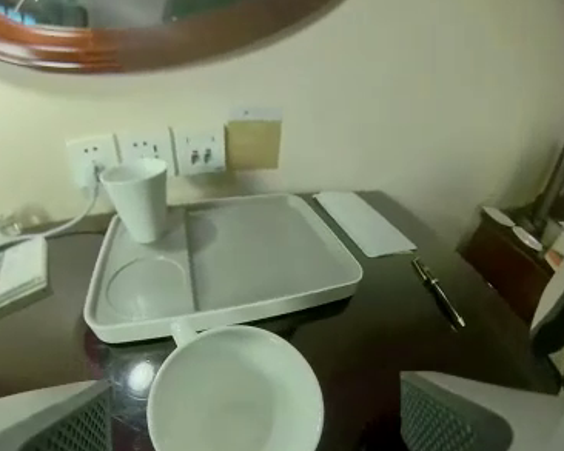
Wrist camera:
Input: i need the depth for the point at (182, 259)
Output: 270mm.
Input: Let me check the distance from the point at (424, 114) to the point at (182, 259).
Output: 637mm.
Input: What depth would a depth sensor at the camera report for the dark table at pixel (449, 354)?
Output: 222mm.
Input: Tell me which of the point at (463, 188) and the point at (97, 263) is more distant from the lens.
Output: The point at (463, 188).
Input: Which is nearest the camera out of the point at (77, 165) and the point at (105, 304)?
Output: The point at (105, 304).
Input: what is distance of the point at (307, 134) to the camera
Output: 467mm.
Input: The dark table at pixel (449, 354) from the point at (105, 304), distance?
Output: 396mm.
